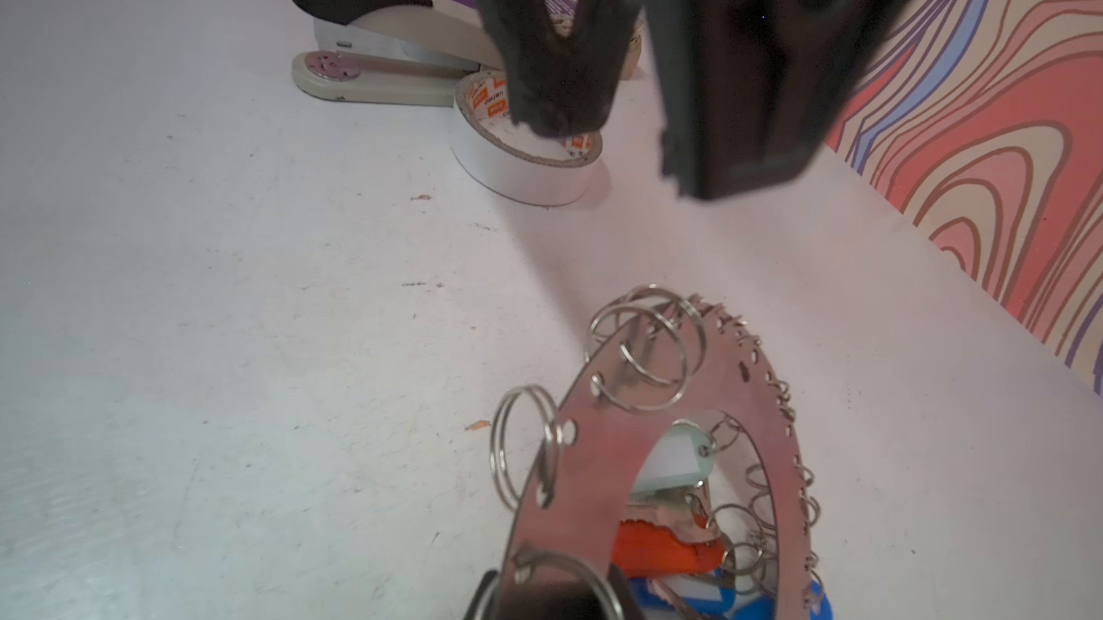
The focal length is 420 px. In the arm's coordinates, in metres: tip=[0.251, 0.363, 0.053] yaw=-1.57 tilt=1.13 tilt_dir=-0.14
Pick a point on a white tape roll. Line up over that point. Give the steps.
White tape roll: pixel (525, 163)
Going straight down, the gripper lands at: (537, 591)
Gap right in the picture ≈ -0.002 m
Gap up in the picture ≈ 0.193 m
Picture right, in the arm's axes = (cos(yaw), sin(yaw)) = (cos(-1.57), sin(-1.57)) = (0.001, -1.000)
Picture up, in the arm's axes = (-sin(yaw), cos(yaw)) = (1.000, 0.001)
Move = gap right · picture right + gap up · picture up = -0.002 · (0.001, -1.000) + 0.193 · (1.000, 0.001) = (0.193, 0.002) m
Target = tip + move = (0.251, 0.363) + (0.193, 0.002) = (0.444, 0.365) m
Length of the move = √(0.193² + 0.002²) = 0.193 m
Already lined up (within 0.02 m)? 0.193 ≥ 0.02, so no
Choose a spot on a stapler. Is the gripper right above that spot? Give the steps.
Stapler: pixel (382, 72)
Going straight down, the gripper lands at: (537, 591)
Gap right in the picture ≈ -0.087 m
Gap up in the picture ≈ 0.254 m
Picture right, in the arm's axes = (cos(yaw), sin(yaw)) = (cos(-1.57), sin(-1.57)) = (0.001, -1.000)
Picture up, in the arm's axes = (-sin(yaw), cos(yaw)) = (1.000, 0.001)
Move = gap right · picture right + gap up · picture up = -0.087 · (0.001, -1.000) + 0.254 · (1.000, 0.001) = (0.254, 0.087) m
Target = tip + move = (0.251, 0.363) + (0.254, 0.087) = (0.505, 0.450) m
Length of the move = √(0.254² + 0.087²) = 0.268 m
Lined up (within 0.02 m)? 0.268 ≥ 0.02, so no
